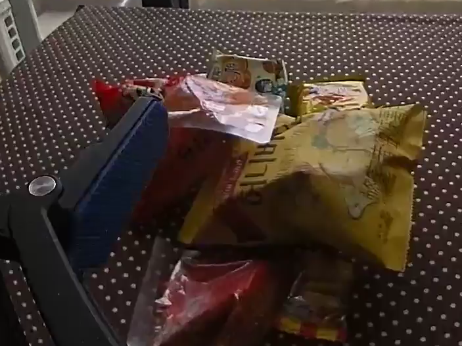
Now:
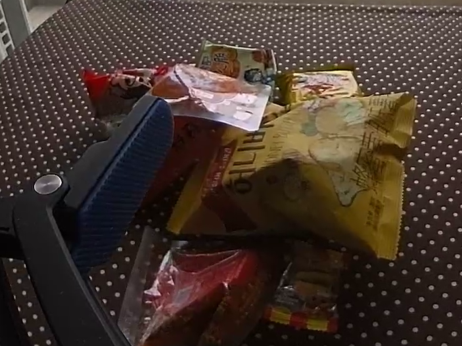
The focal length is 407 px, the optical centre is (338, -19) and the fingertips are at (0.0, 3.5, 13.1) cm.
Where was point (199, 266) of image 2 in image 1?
[210, 276]
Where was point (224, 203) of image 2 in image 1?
[235, 215]
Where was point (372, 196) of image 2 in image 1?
[383, 209]
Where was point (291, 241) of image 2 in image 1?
[301, 251]
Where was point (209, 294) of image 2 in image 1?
[220, 304]
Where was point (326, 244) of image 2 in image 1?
[336, 254]
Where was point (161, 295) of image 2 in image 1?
[172, 305]
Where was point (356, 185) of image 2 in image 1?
[366, 198]
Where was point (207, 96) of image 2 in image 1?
[218, 107]
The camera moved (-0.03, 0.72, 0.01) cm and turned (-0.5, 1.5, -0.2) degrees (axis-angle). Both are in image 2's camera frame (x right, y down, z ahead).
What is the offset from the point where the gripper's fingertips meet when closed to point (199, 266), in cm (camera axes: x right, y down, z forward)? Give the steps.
Same point in image 1: (210, 276)
Lens distortion: too large to triangulate
Depth by eye ~ 20.4 cm
Right of the camera ~ -9.0 cm
Down from the camera ~ 18.4 cm
From the fingertips = (right, down, depth) - fingertips = (-9.0, 18.4, 20.4) - (0.0, 3.5, 13.1) = (-9.0, 14.9, 7.3) cm
Between the fingers? no
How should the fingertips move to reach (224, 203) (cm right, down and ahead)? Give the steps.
Same point in image 1: (235, 215)
Lens distortion: too large to triangulate
Depth by eye ~ 23.5 cm
Right of the camera ~ -7.6 cm
Down from the camera ~ 14.9 cm
From the fingertips = (right, down, depth) - fingertips = (-7.6, 14.9, 23.5) - (0.0, 3.5, 13.1) = (-7.6, 11.4, 10.4) cm
Between the fingers? no
